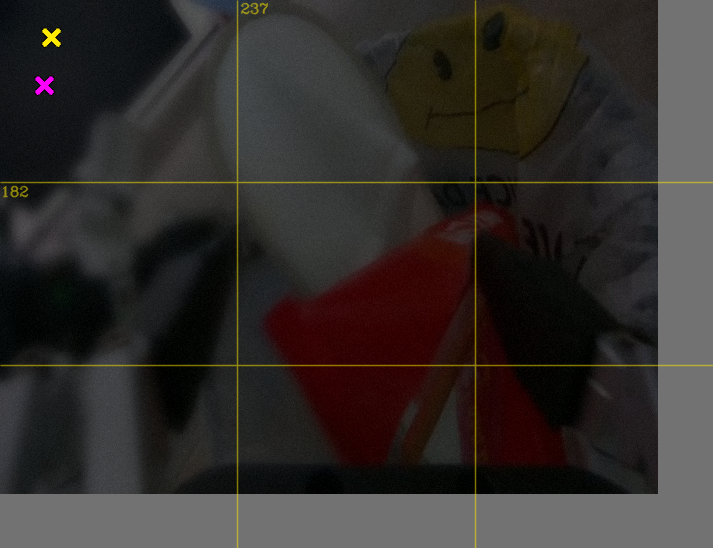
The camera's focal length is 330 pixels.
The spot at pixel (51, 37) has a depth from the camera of three hundred ninety-three centimetres.
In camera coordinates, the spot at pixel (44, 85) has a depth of four hundred one centimetres.
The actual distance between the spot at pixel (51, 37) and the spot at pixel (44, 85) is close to forty-three centimetres.
